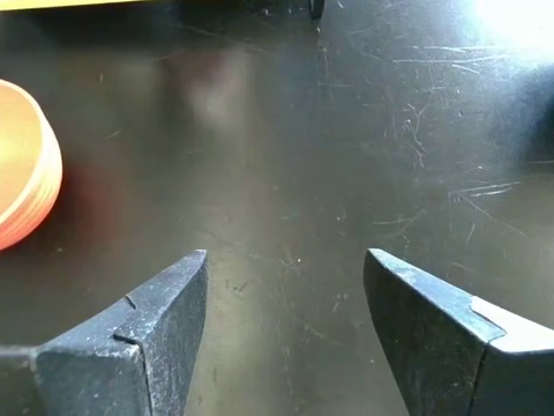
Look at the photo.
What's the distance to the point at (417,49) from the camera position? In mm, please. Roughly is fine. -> about 383mm
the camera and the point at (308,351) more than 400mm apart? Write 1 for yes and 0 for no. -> 0
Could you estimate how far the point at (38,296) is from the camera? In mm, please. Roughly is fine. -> about 295mm
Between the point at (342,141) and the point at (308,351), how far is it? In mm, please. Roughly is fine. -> about 182mm
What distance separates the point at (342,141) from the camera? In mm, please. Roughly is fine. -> about 344mm
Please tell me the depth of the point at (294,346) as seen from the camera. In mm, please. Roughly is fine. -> about 278mm
